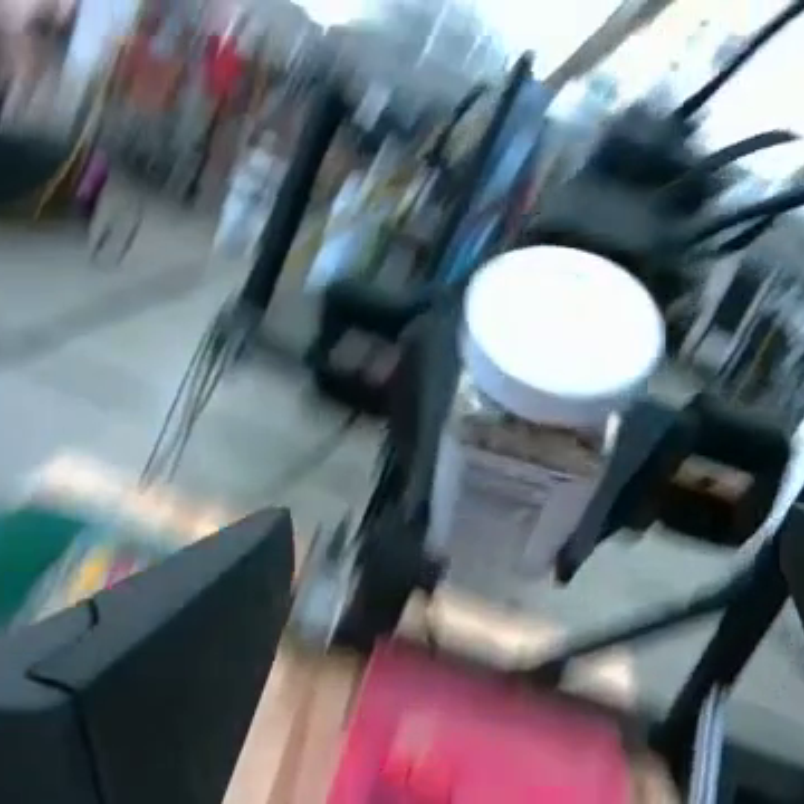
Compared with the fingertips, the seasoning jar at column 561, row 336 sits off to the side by 0.9 centimetres to the right.
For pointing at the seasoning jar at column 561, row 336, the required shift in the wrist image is up.
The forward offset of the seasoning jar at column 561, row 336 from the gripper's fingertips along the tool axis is 6.4 centimetres.
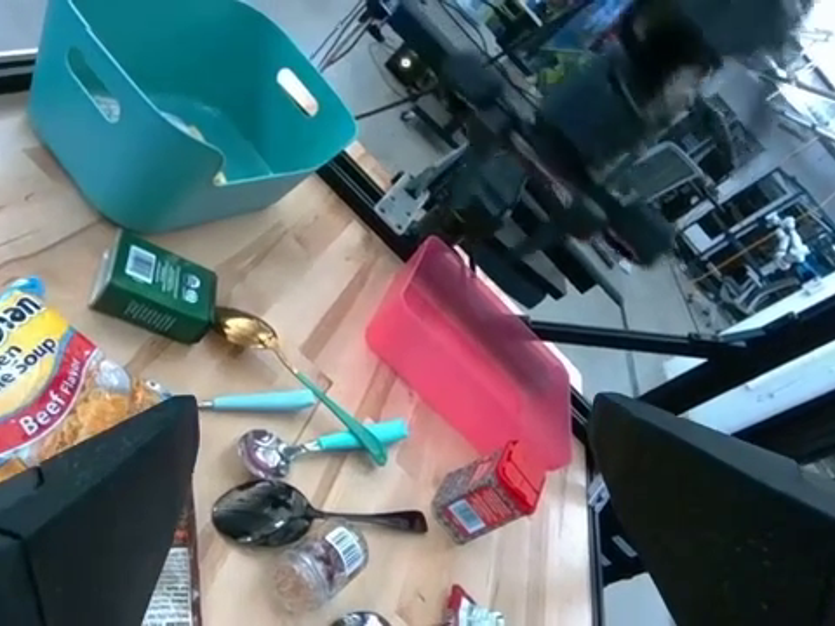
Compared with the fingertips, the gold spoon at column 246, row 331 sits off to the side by 9.1 centimetres to the left.
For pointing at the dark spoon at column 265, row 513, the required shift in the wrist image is down.
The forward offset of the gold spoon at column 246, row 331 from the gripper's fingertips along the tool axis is 32.3 centimetres.
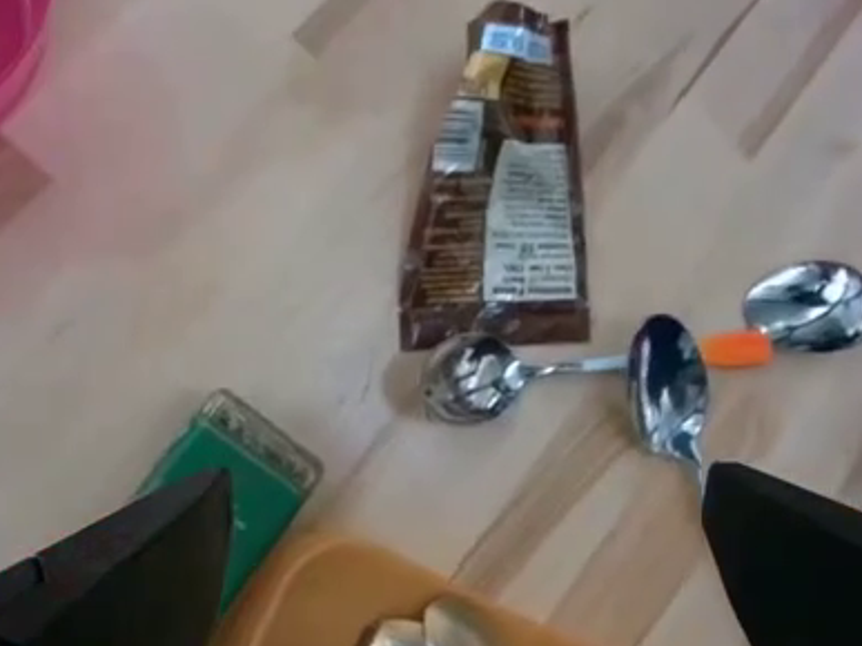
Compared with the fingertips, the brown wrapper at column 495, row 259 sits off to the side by 2.4 centimetres to the right.
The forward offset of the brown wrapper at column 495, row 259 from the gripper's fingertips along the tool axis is 17.7 centimetres.
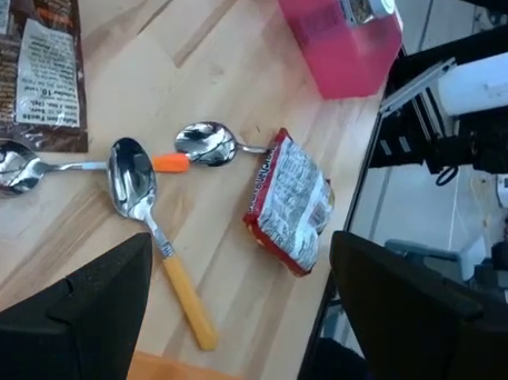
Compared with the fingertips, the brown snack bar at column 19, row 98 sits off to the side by 12.7 centimetres to the left.
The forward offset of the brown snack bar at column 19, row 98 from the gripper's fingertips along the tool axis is 12.4 centimetres.
